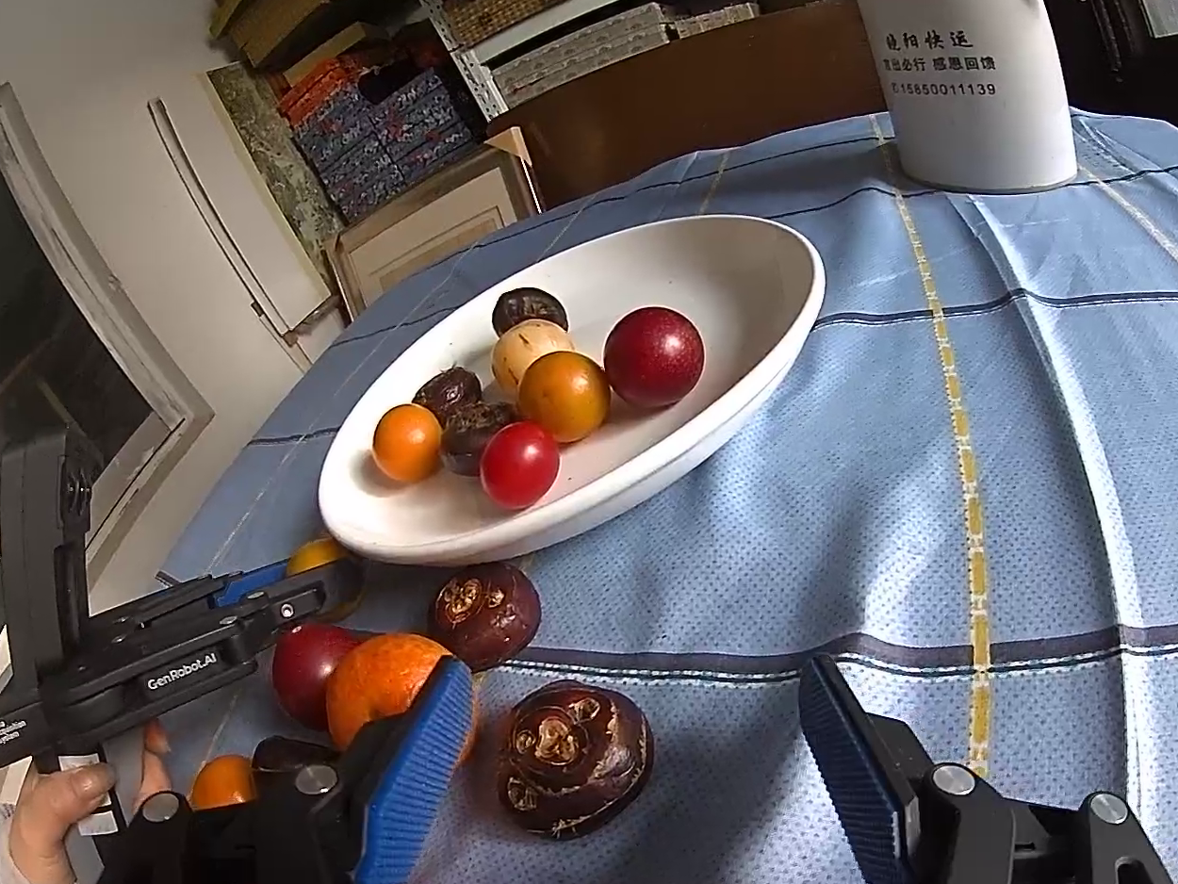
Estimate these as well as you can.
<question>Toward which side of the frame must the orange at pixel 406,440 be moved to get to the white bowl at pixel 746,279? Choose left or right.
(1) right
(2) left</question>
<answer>(1) right</answer>
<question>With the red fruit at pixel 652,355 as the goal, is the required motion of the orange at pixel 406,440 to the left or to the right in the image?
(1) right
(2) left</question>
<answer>(1) right</answer>
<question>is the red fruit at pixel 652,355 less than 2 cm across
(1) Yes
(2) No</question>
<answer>(2) No</answer>
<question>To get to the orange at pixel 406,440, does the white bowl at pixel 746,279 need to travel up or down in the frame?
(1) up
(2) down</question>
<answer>(2) down</answer>
